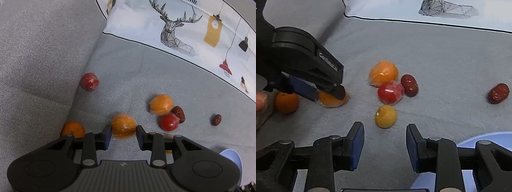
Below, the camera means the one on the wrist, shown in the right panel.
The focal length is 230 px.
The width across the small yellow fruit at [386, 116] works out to 1.1 inches.
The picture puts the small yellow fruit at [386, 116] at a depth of 10.6 inches.
